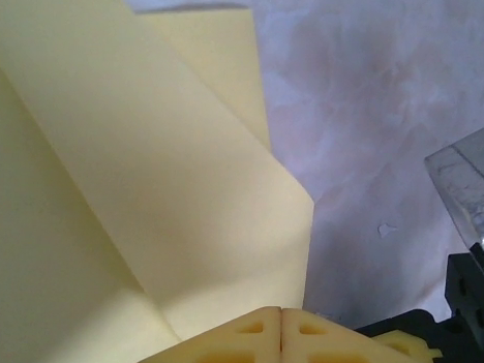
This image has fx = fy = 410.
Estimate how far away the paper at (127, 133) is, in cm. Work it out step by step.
Actual span ≈ 4.1 cm
Edges: (71, 175), (200, 80)
Span in pixels = √((200 - 71)² + (175 - 80)²) = 160 px
Distance = focal length · actual span / span in pixels = 410 · 4.1 / 160 = 10.5 cm
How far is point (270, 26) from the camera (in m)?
0.124
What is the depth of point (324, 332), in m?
0.078
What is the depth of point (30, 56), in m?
0.081
